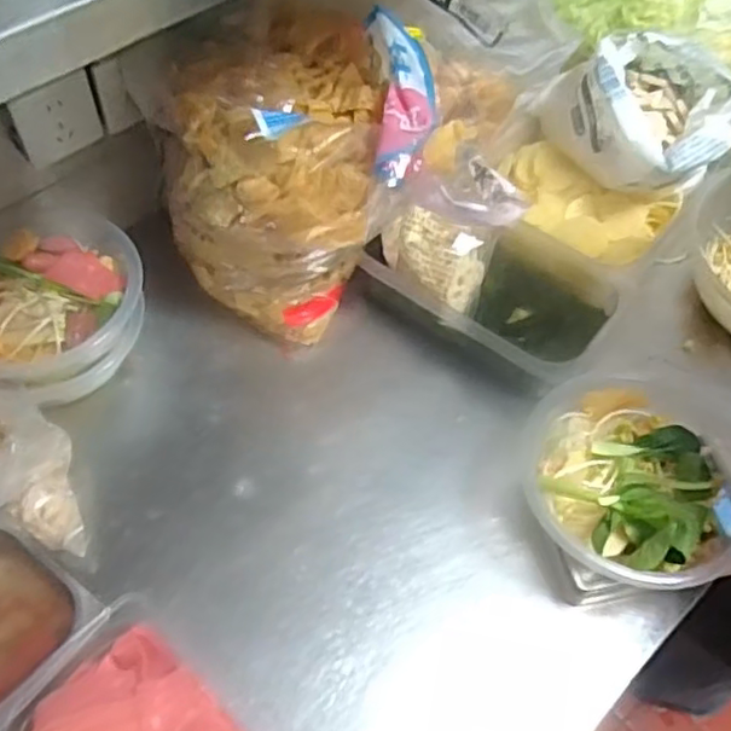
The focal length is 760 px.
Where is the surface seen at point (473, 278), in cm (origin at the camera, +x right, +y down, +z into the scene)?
(12.3, -10.0, 87.3)

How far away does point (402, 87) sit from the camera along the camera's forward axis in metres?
0.823

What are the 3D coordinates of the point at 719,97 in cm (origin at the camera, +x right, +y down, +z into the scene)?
(43.6, -33.0, 94.7)

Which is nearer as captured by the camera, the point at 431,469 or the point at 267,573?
the point at 267,573

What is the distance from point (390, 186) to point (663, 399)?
408 millimetres

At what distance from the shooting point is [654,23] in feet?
3.207

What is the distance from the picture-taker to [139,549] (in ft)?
2.531

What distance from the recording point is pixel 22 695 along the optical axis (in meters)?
0.628

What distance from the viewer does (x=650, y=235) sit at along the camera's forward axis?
0.942m

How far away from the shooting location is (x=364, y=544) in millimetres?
784

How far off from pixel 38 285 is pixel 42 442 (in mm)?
189

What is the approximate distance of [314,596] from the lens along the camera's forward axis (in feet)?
2.471

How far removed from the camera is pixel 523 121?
102.6 centimetres

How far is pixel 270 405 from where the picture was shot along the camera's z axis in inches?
34.23

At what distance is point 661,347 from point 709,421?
0.521 feet

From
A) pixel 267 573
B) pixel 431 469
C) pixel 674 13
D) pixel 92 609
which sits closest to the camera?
pixel 92 609

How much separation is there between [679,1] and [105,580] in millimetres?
955

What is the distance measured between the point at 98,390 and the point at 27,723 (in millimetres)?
366

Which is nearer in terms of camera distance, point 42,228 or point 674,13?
point 42,228

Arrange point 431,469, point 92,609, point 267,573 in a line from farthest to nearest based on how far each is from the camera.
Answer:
point 431,469
point 267,573
point 92,609

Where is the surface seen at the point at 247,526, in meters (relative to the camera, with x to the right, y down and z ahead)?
(-0.124, 0.168, 0.787)

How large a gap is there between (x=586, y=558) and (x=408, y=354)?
0.351 metres

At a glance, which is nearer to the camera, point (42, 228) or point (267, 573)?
point (267, 573)
